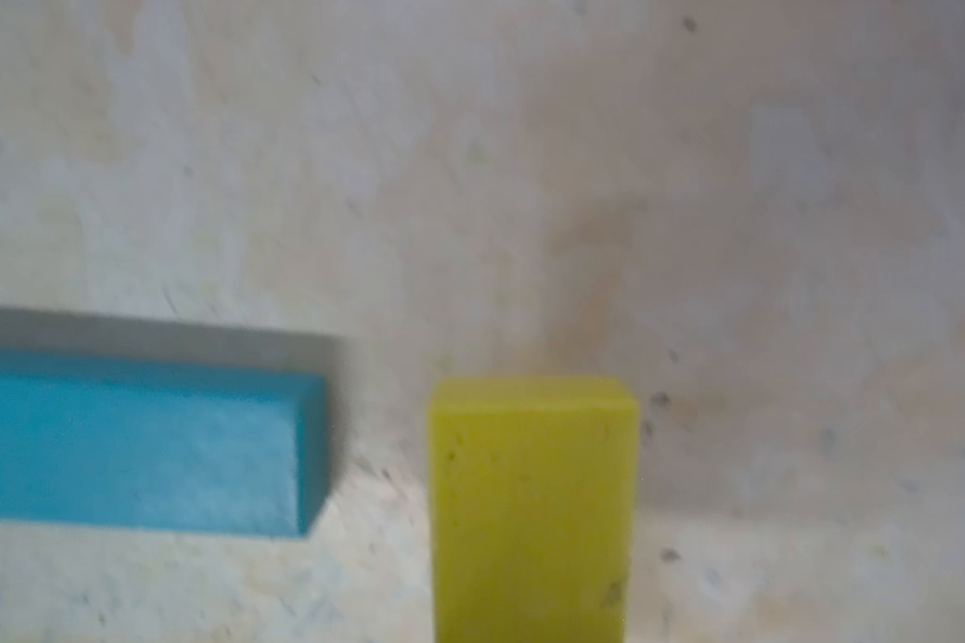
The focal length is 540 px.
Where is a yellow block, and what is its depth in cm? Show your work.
Location: (552, 605)
Endpoints: (435, 597), (625, 594)
Size in the image = sqrt((625 - 435)**2 + (597 - 594)**2) = 190 px
True size ~ 2.7 cm
Depth = focal length * true size / size in the image = 540 * 2.7 / 190 = 7.7 cm
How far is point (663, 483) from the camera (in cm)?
12.0
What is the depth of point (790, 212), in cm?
10.6
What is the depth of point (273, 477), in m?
0.10
